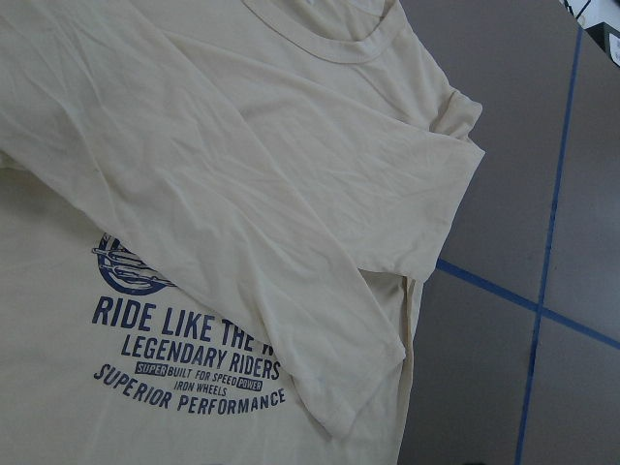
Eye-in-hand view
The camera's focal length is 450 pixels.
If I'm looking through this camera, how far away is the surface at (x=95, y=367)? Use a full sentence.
Along the camera's viewing axis, the surface at (x=95, y=367) is 263 millimetres out.
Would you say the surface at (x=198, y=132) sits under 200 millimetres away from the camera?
nope
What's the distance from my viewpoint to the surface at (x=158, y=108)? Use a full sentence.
The surface at (x=158, y=108) has a depth from the camera of 292 millimetres.
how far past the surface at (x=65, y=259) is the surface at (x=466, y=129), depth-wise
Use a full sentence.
From the camera, the surface at (x=466, y=129) is more distant than the surface at (x=65, y=259) by 173 millimetres.
